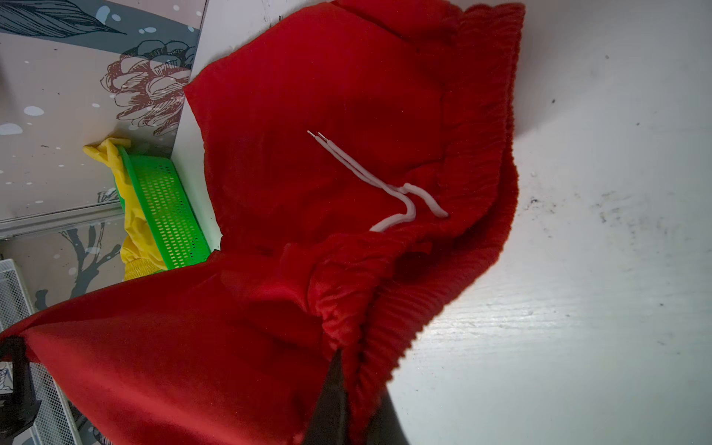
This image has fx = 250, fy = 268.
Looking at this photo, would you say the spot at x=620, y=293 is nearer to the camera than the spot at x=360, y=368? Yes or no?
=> No
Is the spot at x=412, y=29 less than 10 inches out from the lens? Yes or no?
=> Yes
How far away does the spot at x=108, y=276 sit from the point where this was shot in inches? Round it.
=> 29 inches or so.
